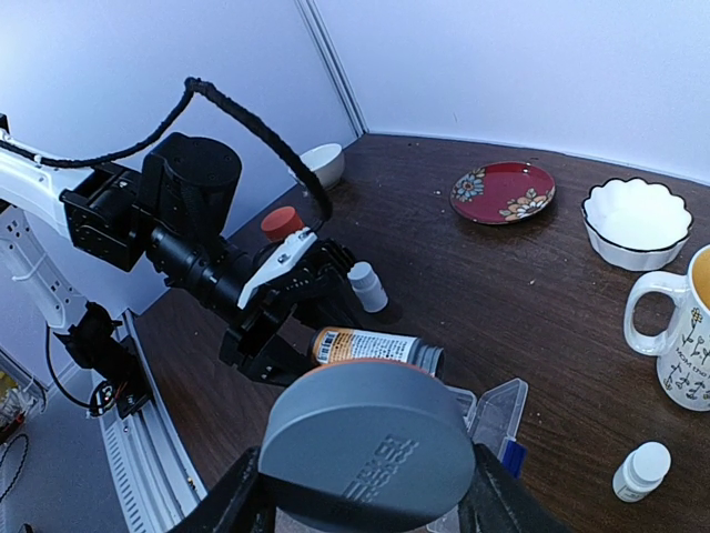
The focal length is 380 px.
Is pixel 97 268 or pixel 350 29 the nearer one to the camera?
pixel 97 268

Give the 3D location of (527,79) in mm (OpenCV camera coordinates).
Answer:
(283, -312, 543)

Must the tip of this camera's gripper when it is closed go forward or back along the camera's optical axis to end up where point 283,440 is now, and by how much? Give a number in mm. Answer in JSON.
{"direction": "back", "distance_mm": 20}

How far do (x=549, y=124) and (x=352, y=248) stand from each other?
406mm

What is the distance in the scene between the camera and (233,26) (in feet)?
2.220

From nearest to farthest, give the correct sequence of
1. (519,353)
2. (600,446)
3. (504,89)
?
(600,446)
(519,353)
(504,89)

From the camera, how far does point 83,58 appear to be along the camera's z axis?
0.502m

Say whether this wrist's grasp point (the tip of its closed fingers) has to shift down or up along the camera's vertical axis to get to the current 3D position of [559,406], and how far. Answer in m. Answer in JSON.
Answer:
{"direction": "down", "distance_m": 0.072}

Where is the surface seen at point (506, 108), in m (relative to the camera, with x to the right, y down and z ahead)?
(0.268, -0.285, 0.615)

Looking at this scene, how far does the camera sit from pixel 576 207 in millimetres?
458

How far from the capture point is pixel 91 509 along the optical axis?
1.131 feet

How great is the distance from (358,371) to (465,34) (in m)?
0.678

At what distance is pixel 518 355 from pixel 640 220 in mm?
245

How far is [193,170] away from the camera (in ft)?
0.775

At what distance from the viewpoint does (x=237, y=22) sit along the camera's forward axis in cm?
68.1

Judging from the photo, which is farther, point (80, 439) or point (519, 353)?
point (80, 439)

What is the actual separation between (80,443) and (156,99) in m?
0.651

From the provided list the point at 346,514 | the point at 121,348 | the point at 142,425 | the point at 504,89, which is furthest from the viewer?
the point at 504,89

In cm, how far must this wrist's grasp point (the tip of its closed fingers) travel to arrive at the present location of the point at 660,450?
22.6

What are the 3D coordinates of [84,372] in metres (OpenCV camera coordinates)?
(-0.553, 0.218, 0.594)

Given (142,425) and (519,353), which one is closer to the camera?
(519,353)

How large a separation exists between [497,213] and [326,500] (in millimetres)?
479

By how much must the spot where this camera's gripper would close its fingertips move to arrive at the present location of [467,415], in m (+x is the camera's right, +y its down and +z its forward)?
(0.092, 0.078, 0.210)

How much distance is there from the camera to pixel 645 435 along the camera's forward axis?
0.748ft

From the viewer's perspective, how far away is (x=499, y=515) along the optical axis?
0.210 ft

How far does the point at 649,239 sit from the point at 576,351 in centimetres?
18.2

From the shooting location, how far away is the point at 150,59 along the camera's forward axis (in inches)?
23.29
